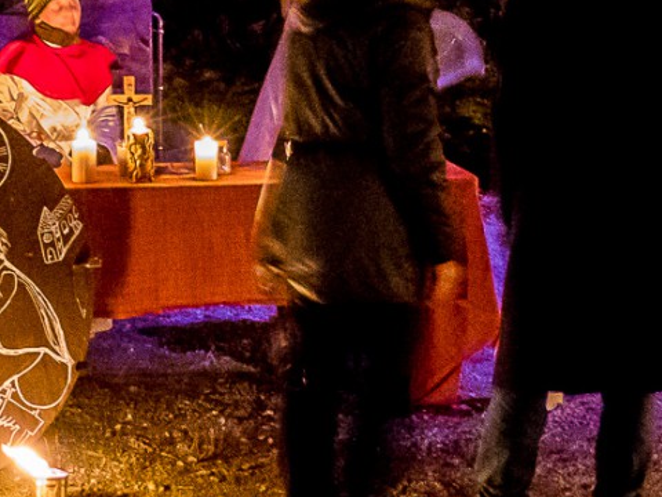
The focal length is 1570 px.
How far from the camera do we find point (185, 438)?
6.30 m

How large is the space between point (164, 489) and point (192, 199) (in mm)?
1246

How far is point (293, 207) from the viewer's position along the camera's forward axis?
4646mm

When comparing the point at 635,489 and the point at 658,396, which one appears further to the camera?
the point at 658,396

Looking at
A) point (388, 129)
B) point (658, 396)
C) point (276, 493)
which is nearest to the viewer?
point (388, 129)

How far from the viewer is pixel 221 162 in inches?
266

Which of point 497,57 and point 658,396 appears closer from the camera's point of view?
point 497,57

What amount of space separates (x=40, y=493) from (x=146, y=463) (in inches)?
32.0

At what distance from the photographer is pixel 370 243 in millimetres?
4558

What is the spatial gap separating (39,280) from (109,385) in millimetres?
1889

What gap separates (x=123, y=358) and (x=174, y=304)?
136 cm

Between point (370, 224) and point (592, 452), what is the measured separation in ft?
7.16

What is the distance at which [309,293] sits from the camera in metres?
4.63

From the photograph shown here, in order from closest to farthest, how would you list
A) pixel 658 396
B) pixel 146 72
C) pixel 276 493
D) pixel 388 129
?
pixel 388 129 → pixel 276 493 → pixel 658 396 → pixel 146 72

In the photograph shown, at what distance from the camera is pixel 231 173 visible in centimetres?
679

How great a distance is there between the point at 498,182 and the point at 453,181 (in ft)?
4.99

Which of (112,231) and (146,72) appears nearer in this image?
(112,231)

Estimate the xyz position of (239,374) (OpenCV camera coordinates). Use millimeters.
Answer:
(-428, 590, 7315)

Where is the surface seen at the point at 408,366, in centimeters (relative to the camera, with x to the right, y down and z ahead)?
(23, 35, 472)

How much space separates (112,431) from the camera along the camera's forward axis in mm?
6366

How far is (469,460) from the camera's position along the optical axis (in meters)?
6.14

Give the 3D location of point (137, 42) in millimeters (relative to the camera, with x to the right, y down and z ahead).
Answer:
(-1779, -1896, 14359)

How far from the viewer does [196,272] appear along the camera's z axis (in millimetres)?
6339
